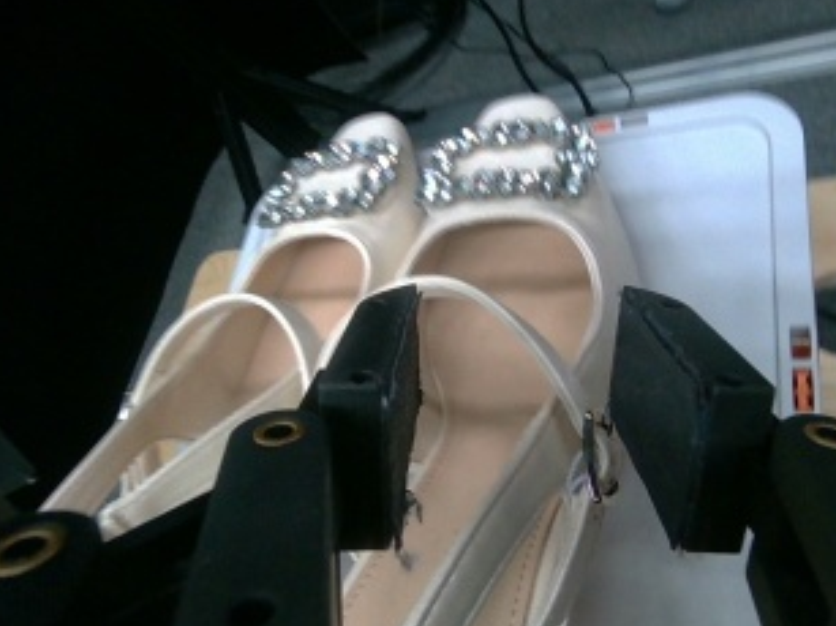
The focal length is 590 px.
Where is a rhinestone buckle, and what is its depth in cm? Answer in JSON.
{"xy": [559, 180], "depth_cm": 18.9}
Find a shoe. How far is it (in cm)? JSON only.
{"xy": [224, 371], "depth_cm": 21.4}
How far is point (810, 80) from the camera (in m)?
1.032
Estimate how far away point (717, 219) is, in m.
0.187
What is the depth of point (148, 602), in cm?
6.2
